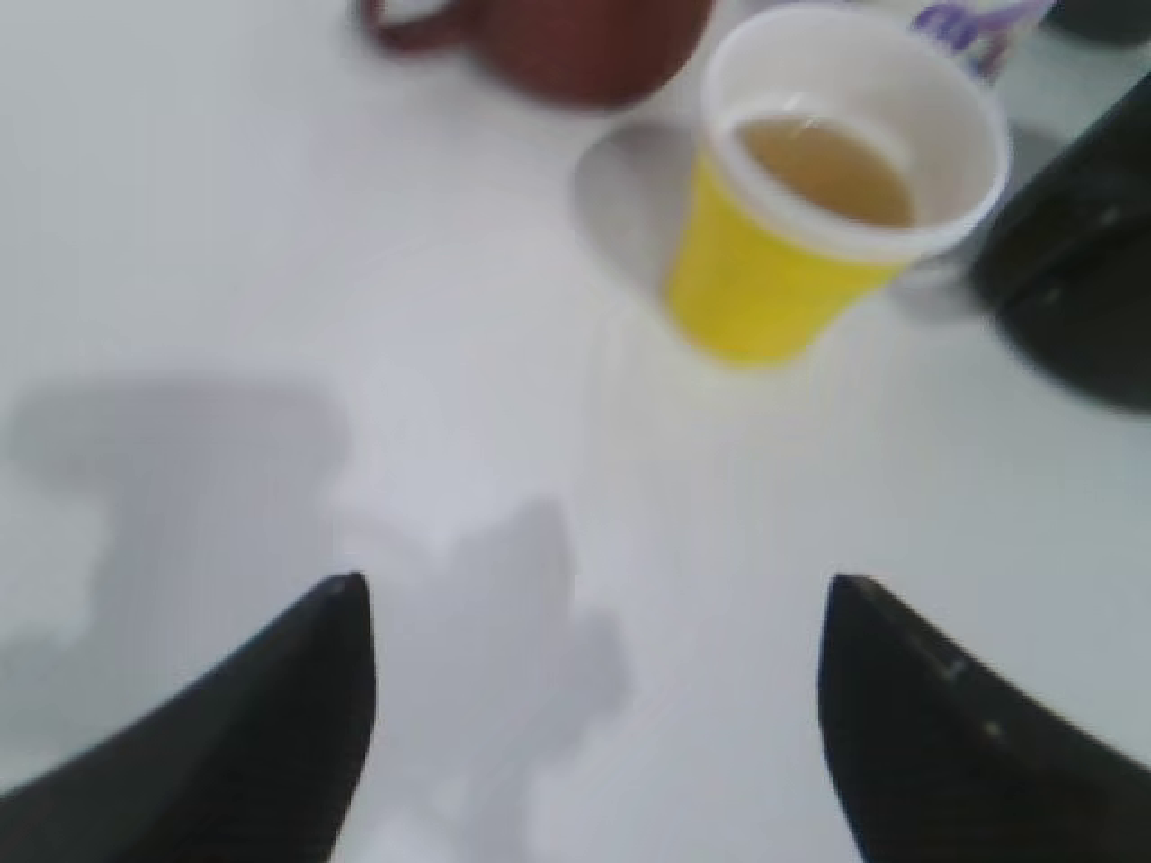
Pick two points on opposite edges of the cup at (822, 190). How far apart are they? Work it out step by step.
Real size ≈ 6.6 cm
Edges: (696, 168), (982, 218)
Size in the image = sqrt((982 - 696)^2 + (218 - 168)^2) = 290 px
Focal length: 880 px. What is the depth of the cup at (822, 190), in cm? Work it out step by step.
Depth = focal length * real size / size in the image = 880 * 6.6 / 290 = 20.0 cm
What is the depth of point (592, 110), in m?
0.293
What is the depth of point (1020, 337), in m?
0.278
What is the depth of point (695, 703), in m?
0.218
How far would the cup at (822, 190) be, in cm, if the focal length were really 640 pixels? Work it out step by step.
Depth = focal length * real size / size in the image = 640 * 6.6 / 290 = 14.6 cm
